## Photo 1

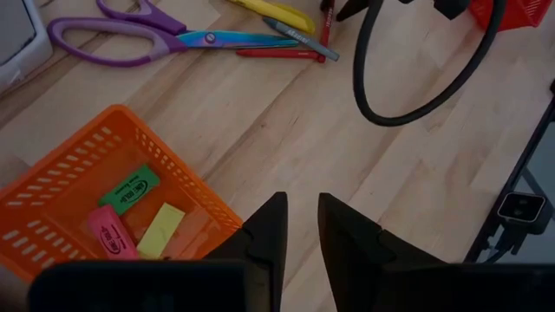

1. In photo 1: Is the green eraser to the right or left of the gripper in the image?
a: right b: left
b: left
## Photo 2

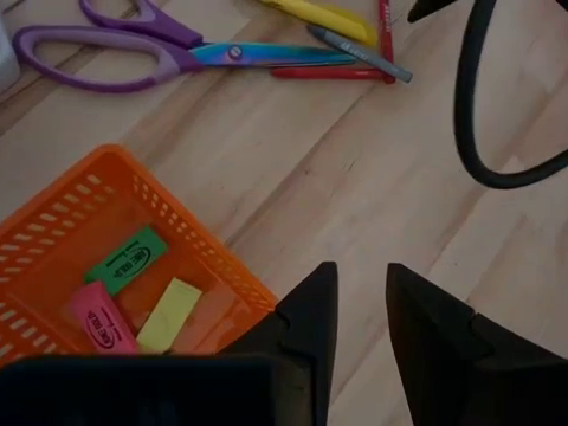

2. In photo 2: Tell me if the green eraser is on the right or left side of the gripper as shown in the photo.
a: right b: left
b: left
